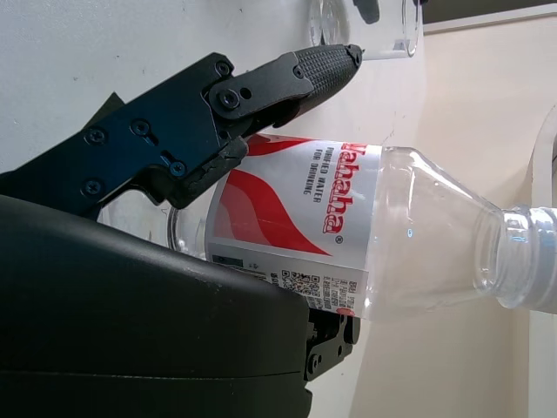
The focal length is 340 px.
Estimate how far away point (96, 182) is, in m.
0.069
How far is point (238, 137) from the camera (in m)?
0.087
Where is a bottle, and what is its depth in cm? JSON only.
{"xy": [362, 228], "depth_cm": 9.0}
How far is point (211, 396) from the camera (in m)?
0.064
